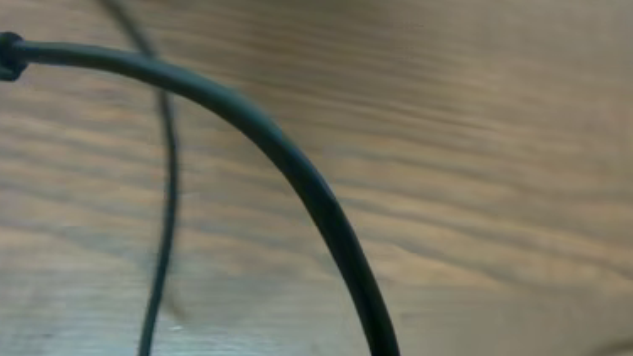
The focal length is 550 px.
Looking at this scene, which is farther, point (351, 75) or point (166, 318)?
point (351, 75)

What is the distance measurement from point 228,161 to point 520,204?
0.511 ft

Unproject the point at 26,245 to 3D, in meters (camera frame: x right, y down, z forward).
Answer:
(-0.120, 0.029, 0.246)

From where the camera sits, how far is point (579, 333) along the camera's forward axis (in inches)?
11.35

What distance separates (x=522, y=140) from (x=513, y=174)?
0.065 feet

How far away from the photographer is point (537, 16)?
305mm

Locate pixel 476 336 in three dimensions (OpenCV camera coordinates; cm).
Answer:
(8.5, 8.4, 27.7)

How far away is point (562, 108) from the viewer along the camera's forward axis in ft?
0.989

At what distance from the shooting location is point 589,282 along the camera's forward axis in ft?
0.962

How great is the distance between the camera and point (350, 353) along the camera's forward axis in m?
0.264

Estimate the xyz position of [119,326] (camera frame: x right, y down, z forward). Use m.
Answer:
(-0.084, 0.065, 0.248)

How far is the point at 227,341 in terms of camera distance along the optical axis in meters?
0.255

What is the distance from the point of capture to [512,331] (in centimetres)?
28.1

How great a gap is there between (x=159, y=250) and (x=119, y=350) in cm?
4.6

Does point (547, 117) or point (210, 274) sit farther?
point (547, 117)

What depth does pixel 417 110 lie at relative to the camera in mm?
284

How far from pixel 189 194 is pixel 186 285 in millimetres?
41

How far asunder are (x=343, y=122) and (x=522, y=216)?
11.1cm

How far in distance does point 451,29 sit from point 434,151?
0.068 meters

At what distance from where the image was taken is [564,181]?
0.974 feet

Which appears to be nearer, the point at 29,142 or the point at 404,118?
the point at 29,142
